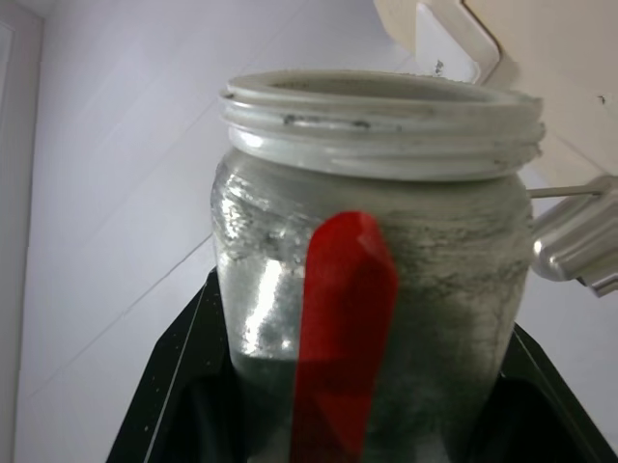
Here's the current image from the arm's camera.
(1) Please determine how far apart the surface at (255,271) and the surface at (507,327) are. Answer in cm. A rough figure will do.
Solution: 4 centimeters
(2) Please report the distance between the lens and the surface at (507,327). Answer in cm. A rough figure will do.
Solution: 6 centimeters
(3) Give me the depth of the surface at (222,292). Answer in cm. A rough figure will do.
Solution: 6 centimeters
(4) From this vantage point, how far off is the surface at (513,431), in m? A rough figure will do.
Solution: 0.06 meters
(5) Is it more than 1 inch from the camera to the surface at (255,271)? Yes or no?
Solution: Yes
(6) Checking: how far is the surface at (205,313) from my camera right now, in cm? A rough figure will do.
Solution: 7 centimeters
